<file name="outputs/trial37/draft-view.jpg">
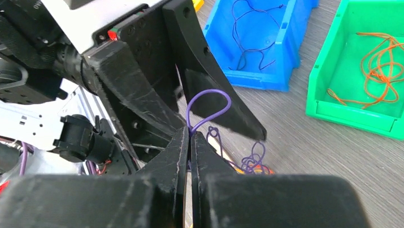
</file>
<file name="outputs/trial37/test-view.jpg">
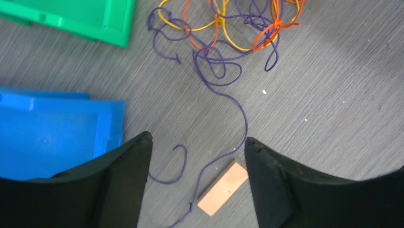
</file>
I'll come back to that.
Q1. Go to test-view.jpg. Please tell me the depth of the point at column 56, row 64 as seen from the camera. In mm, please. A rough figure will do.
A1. approx. 268 mm

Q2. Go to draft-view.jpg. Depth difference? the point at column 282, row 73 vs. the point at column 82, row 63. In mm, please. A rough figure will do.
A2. approx. 189 mm

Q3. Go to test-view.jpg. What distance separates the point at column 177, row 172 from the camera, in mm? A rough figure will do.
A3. approx. 271 mm

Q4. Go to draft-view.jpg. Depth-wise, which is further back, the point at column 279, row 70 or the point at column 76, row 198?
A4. the point at column 279, row 70

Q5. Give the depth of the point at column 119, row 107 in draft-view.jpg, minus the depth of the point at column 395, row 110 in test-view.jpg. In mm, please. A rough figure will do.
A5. -88 mm

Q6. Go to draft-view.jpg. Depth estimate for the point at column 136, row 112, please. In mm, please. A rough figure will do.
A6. approx. 148 mm

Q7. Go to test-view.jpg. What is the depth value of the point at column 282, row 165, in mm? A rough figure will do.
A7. approx. 87 mm

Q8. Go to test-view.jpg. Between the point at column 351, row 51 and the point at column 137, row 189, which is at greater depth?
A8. the point at column 351, row 51

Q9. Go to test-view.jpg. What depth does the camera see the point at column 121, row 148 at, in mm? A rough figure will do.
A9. approx. 110 mm

